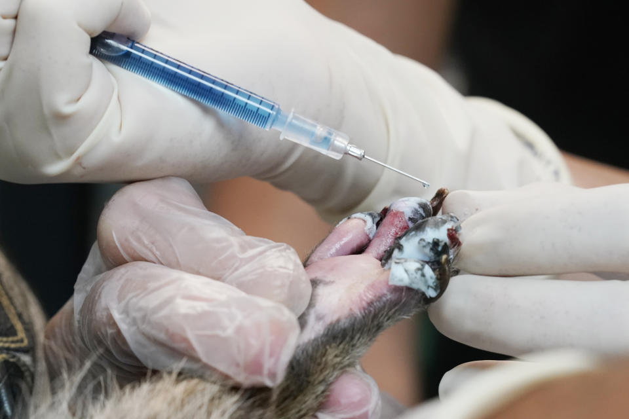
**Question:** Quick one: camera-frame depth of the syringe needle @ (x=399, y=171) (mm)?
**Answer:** The distance between the lens and the syringe needle @ (x=399, y=171) is 213 mm.

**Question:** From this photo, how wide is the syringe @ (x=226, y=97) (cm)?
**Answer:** The real-world width of the syringe @ (x=226, y=97) is close to 0.7 cm.

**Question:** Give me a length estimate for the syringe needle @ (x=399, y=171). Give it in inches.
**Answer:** The estimate for the length of the syringe needle @ (x=399, y=171) is 0.8 in.

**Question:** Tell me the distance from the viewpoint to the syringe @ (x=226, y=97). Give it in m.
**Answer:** The depth of the syringe @ (x=226, y=97) is 0.205 m.

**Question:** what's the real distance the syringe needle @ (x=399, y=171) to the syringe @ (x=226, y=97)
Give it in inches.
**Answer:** The syringe needle @ (x=399, y=171) and the syringe @ (x=226, y=97) are 2.0 in apart.

